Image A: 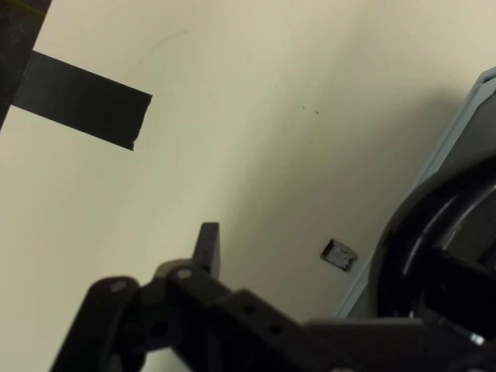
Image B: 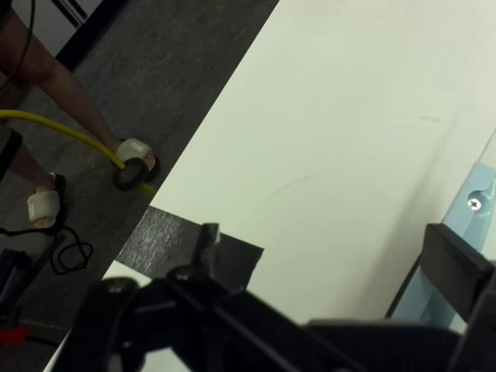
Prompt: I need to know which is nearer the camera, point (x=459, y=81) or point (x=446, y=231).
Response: Point (x=446, y=231)

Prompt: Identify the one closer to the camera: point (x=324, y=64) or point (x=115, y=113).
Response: Point (x=324, y=64)

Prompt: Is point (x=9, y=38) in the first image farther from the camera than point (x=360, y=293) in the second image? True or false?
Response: True

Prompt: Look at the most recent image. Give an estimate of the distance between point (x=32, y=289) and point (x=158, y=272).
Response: Approximately 49.2 inches

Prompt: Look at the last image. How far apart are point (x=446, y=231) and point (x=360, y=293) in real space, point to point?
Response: Approximately 3.6 inches

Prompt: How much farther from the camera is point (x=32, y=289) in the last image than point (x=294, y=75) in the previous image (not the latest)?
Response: 38.4 inches

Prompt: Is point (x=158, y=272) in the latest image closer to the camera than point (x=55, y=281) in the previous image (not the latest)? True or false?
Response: True

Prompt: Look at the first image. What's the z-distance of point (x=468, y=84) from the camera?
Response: Approximately 12.2 inches

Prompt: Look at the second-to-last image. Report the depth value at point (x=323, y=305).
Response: Approximately 12.8 inches

